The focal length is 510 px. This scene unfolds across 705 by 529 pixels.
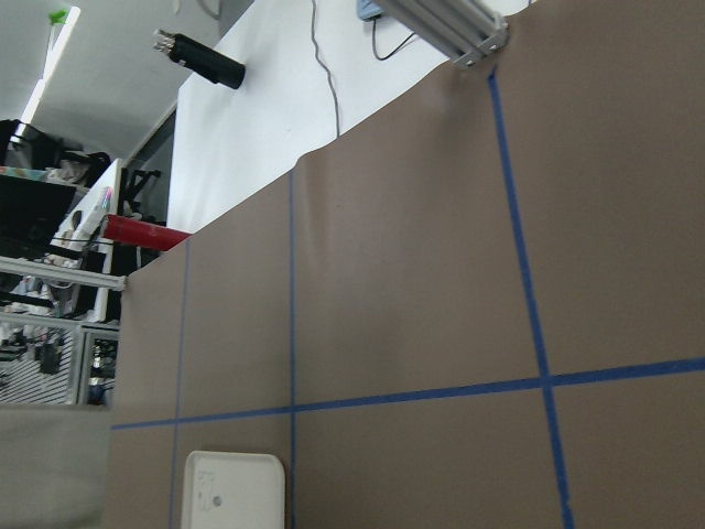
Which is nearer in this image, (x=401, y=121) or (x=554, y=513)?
(x=554, y=513)

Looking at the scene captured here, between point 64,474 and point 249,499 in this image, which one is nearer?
point 249,499

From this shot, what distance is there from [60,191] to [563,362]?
6.623 ft

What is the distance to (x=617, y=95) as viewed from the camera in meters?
0.471

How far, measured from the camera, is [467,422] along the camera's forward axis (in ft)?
1.718

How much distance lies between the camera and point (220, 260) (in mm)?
1012

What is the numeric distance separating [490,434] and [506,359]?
75mm

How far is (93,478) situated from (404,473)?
1.601 metres

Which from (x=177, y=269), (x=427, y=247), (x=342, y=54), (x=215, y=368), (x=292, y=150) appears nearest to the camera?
(x=427, y=247)

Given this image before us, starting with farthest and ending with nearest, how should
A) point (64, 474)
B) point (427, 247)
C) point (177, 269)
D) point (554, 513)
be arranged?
point (64, 474)
point (177, 269)
point (427, 247)
point (554, 513)

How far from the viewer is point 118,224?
49.50 inches

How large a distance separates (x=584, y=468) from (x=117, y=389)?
1.207 metres

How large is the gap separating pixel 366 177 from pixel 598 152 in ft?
1.070

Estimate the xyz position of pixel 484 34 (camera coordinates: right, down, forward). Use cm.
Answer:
(14.4, -25.1, 56.0)

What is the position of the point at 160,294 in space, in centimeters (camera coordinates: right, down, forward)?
(-46.3, 7.7, 121.8)

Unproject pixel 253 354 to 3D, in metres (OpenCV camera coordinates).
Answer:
(-0.168, 0.154, 0.855)

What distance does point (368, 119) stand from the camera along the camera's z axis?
743 millimetres

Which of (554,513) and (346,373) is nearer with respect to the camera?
(554,513)

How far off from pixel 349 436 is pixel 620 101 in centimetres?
48.2

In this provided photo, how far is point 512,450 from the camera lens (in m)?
0.481

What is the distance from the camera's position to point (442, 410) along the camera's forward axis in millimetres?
550

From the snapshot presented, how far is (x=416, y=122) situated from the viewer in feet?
2.185

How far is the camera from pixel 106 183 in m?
2.160
